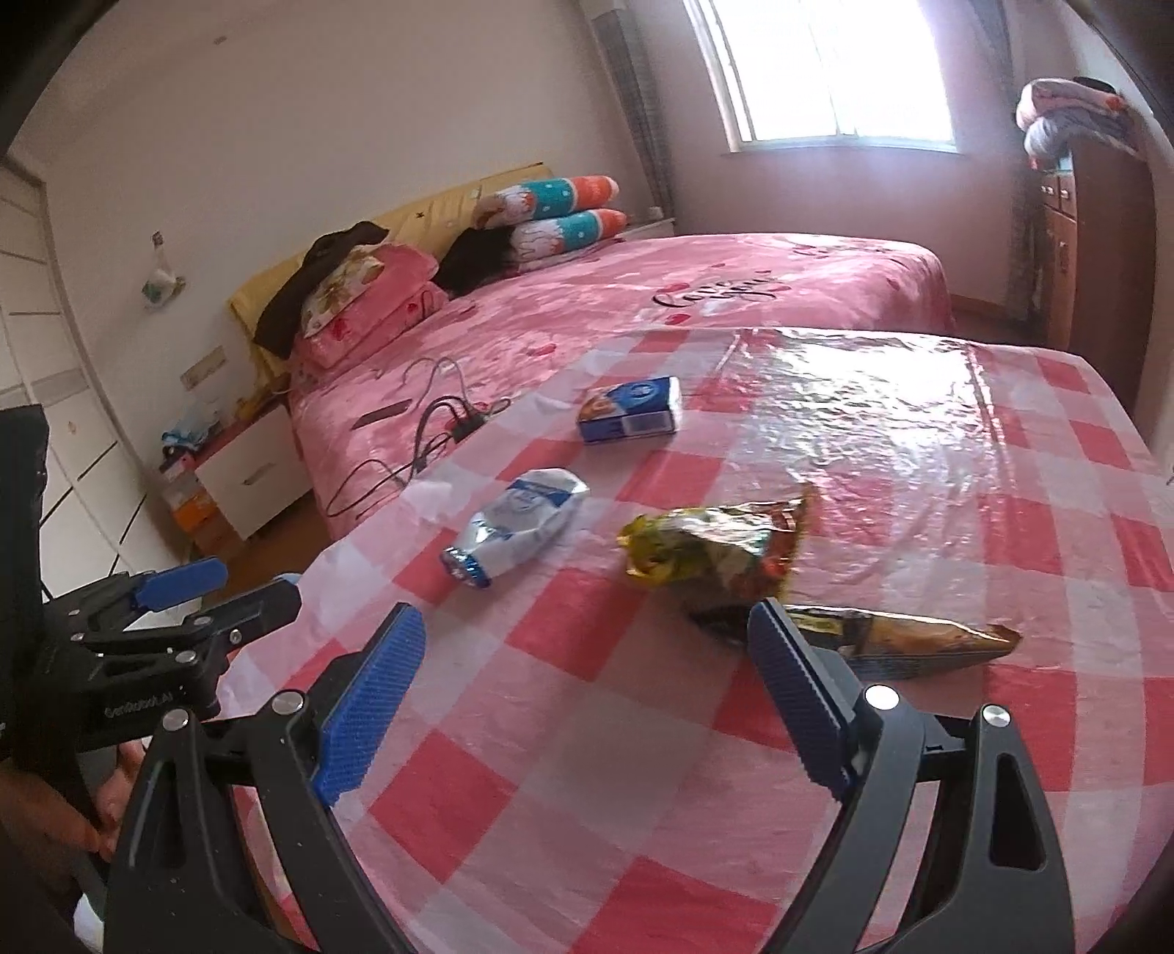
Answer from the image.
Prompt: Tell me how long the blue box at pixel (x=633, y=409) is, end to end. Use cm.
Response: 7.7 cm

